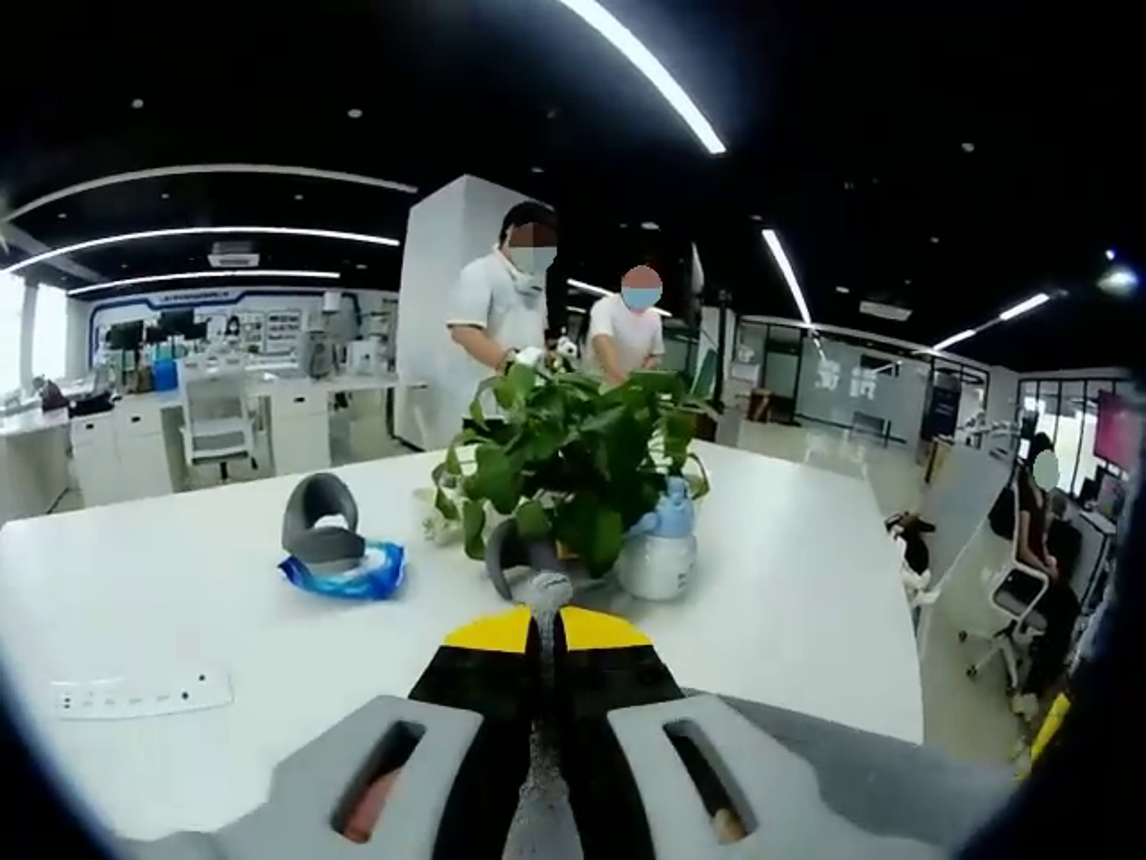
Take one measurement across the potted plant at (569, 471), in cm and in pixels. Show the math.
Actual size ≈ 38.2 cm
Edges: (438, 467), (706, 477)
Apparent size = sqrt((706 - 438)^2 + (477 - 467)^2) = 268 px
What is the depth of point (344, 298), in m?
5.039
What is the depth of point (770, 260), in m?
3.941
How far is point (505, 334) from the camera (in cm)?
139.8
